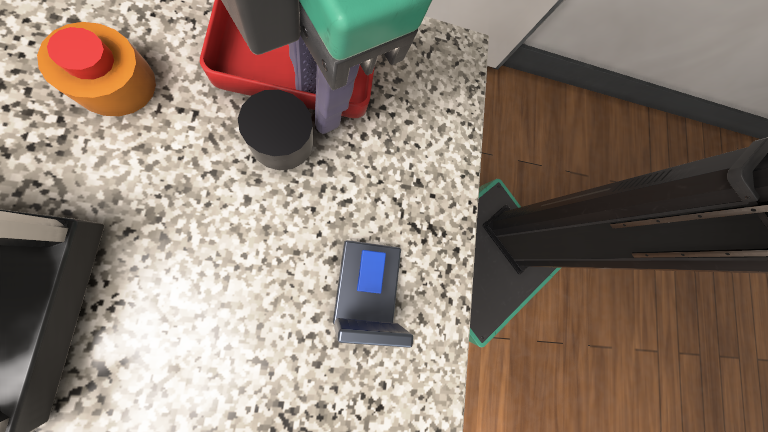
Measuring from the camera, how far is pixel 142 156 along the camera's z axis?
0.684ft

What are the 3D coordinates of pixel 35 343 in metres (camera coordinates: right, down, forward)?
(-0.190, 0.069, 0.161)

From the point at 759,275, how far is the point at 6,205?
2.70 m

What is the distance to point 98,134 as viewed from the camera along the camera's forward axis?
205 mm

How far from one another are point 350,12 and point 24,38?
10.55 inches

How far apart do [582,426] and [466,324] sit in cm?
149.8

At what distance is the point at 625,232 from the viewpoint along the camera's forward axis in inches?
23.65

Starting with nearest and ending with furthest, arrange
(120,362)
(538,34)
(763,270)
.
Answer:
1. (120,362)
2. (763,270)
3. (538,34)

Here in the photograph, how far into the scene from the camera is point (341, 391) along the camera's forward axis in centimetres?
21.5

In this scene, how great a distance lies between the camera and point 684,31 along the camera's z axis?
1.16 m

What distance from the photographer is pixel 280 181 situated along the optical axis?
0.744 feet

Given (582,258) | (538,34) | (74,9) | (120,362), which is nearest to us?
(120,362)

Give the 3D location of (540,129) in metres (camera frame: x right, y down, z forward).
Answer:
(0.753, -0.416, 1.428)

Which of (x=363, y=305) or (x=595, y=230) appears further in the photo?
(x=595, y=230)

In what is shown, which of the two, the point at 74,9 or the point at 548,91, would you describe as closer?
the point at 74,9

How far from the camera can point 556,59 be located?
1.35 m

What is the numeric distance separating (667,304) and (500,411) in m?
1.01

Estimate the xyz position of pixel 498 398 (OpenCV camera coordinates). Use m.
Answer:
(0.458, 0.730, 1.189)

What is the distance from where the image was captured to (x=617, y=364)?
1.33m

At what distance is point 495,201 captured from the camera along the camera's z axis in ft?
3.41

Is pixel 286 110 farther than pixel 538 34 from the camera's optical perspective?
No

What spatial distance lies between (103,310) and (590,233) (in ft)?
2.65

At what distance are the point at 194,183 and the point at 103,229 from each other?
0.201ft
